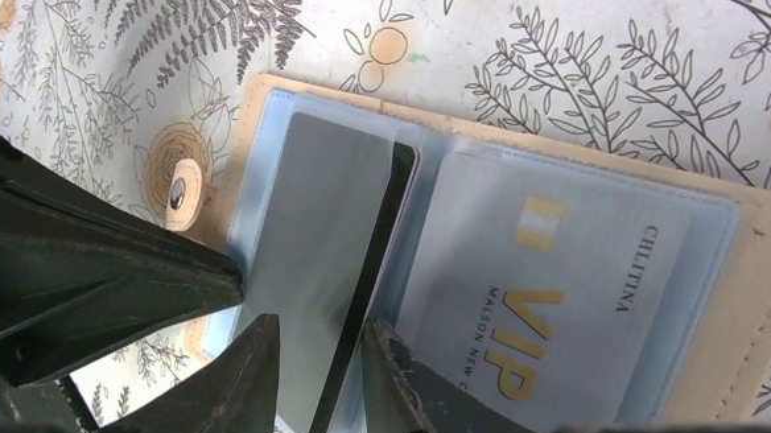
(1) In this wrist-camera shot, is the whitish VIP card at pixel (548, 318) to the right or the left of the flat grey card at pixel (325, 227)?
Solution: Right
(2) On the screen, which way vertically is the flat grey card at pixel (325, 227) from the whitish VIP card at pixel (548, 318)? Up or down?
Solution: Up
(3) Moving 1.9 centimeters along the pointing direction, do the gripper's fingertips undershoot the flat grey card at pixel (325, 227)?
Solution: Yes
